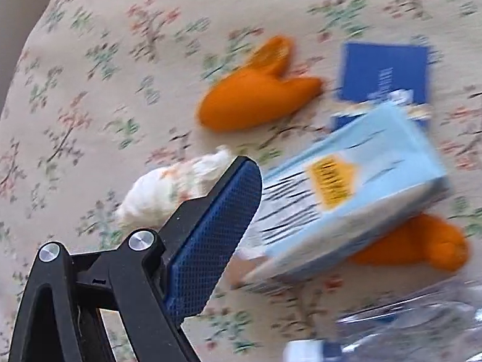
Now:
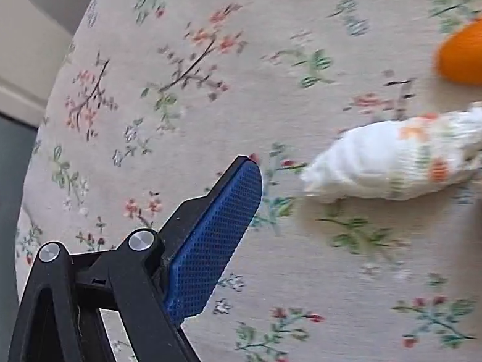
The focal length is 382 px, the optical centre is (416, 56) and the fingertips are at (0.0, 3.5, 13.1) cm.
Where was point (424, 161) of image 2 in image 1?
[174, 194]
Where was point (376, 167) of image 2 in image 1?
[147, 201]
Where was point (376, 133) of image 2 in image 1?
[150, 176]
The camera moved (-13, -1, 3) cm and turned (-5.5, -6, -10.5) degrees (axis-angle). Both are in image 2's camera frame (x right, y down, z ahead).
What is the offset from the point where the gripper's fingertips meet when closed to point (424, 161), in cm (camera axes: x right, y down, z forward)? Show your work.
Same point in image 1: (174, 194)
Lens distortion: too large to triangulate
Depth ≈ 15.9 cm
Right of the camera = (x - centre x) × depth / focal length = (424 - 416) × 15.9 / 382 = 0.3 cm
Down from the camera = (y - centre y) × depth / focal length = (161 - 56) × 15.9 / 382 = 4.4 cm
Offset = (right, down, depth) - fingertips = (0.3, 4.4, 15.9) - (0.0, 3.5, 13.1) = (0.3, 0.9, 2.8) cm
Between the fingers? no
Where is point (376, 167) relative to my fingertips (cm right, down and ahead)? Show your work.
Same point in image 1: (147, 201)
Lens distortion: too large to triangulate
Depth ≈ 15.8 cm
Right of the camera ≈ -1.7 cm
Down from the camera ≈ 4.8 cm
Offset = (right, down, depth) - fingertips = (-1.7, 4.8, 15.8) - (0.0, 3.5, 13.1) = (-1.7, 1.3, 2.7) cm
Between the fingers? no
